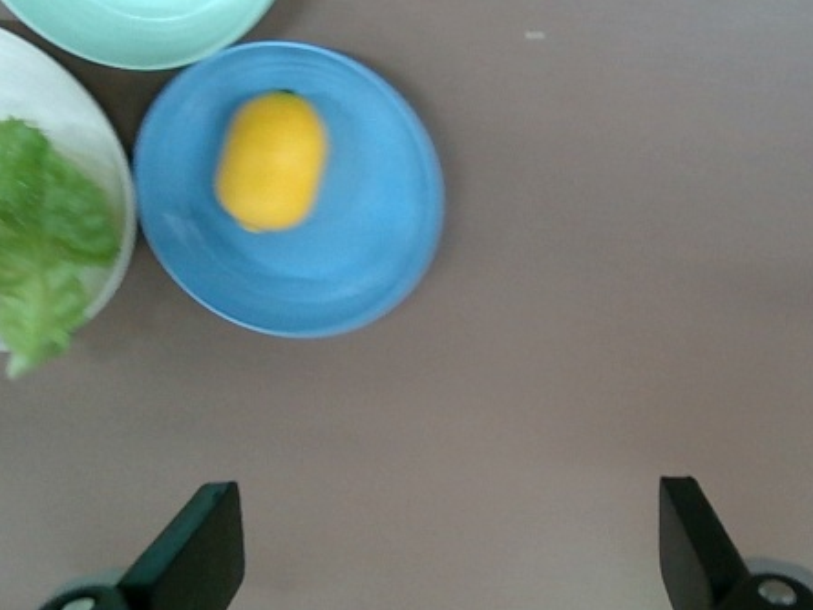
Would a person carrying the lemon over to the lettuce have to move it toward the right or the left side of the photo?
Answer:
Left.
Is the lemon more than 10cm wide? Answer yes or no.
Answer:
No.
